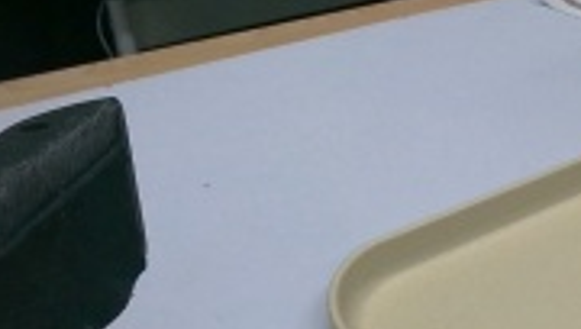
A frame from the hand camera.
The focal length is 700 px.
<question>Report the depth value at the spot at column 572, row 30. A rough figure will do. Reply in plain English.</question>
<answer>Maybe 44cm.</answer>
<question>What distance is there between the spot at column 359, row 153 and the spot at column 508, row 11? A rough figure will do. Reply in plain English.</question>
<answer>Just about 23cm.</answer>
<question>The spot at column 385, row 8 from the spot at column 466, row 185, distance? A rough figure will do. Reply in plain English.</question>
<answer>roughly 28cm</answer>
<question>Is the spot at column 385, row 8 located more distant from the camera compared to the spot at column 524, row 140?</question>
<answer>Yes.</answer>
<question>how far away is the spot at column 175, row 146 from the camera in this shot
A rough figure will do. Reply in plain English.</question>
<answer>36cm.</answer>
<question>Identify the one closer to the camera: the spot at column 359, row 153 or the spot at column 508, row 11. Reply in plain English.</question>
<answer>The closer one is the spot at column 359, row 153.</answer>
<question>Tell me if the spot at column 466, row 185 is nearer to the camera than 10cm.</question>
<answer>No.</answer>
